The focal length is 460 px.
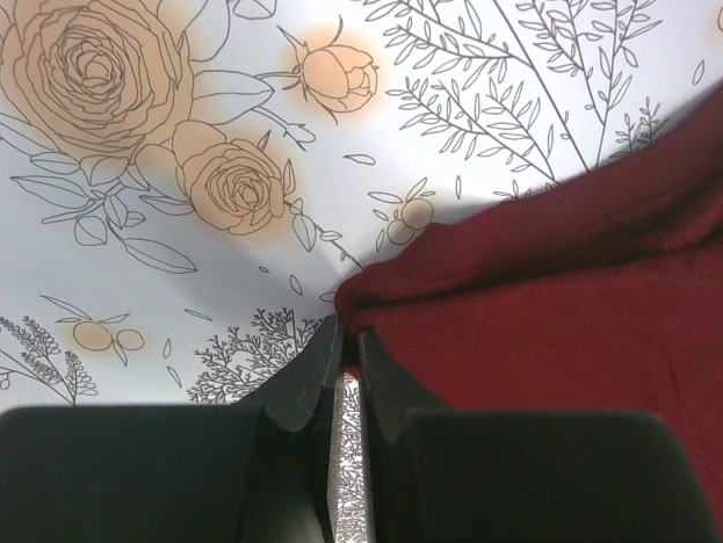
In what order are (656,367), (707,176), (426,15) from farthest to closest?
(656,367), (707,176), (426,15)

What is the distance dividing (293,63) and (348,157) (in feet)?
0.09

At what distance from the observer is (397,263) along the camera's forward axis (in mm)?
140

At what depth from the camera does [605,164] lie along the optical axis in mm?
138

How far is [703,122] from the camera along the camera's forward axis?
5.24 inches

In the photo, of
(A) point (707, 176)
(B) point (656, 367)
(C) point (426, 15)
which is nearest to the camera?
(C) point (426, 15)

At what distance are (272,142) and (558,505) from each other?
0.11 metres

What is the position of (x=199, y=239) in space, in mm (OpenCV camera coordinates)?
(-46, -9, 128)

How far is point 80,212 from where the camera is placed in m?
0.12

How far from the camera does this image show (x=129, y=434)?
32 millimetres

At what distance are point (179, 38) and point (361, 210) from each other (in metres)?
0.06

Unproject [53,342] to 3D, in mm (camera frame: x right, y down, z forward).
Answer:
(-95, 22, 137)

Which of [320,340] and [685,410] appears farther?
[685,410]

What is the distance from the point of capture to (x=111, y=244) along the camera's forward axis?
125 mm

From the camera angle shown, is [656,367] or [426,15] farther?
[656,367]

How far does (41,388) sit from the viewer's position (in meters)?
0.14

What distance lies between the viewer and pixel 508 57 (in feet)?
0.39

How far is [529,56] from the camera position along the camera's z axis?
11.8 centimetres

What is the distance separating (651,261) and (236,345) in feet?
0.44

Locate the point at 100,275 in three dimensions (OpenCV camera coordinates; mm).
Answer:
(-75, 1, 129)

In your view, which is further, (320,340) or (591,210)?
(591,210)

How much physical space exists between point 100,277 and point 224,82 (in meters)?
0.07

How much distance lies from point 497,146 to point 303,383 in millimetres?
86
